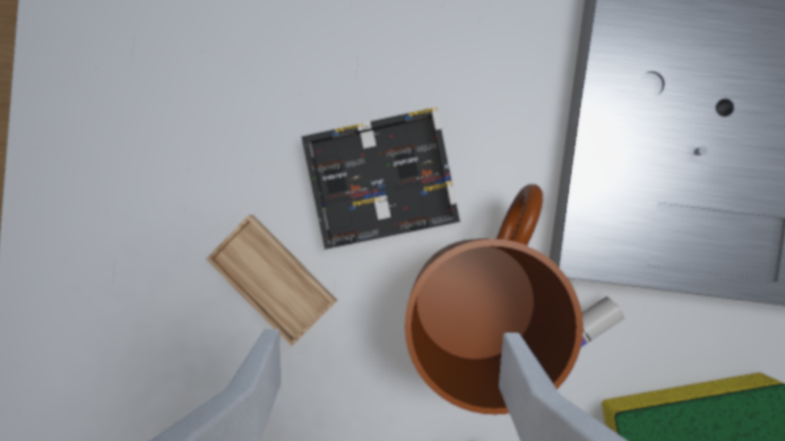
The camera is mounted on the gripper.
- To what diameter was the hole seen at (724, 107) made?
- 1 cm
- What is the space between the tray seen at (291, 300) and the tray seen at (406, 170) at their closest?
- 2 cm
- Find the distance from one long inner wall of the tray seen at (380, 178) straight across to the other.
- 7 cm
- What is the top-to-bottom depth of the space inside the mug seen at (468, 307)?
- 9 cm
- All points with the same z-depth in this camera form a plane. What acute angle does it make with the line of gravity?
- 87 degrees
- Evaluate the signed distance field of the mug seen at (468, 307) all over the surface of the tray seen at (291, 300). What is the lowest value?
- 5 cm
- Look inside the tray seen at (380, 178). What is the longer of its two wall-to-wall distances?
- 8 cm
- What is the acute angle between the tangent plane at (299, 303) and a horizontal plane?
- 0 degrees
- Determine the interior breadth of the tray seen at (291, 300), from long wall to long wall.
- 4 cm
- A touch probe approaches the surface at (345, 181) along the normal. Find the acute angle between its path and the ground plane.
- 90 degrees
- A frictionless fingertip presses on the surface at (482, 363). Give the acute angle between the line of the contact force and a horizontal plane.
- 4 degrees
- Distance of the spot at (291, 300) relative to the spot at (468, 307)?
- 12 cm
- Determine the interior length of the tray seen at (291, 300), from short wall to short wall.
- 8 cm
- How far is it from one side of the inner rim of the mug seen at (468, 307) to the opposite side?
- 9 cm
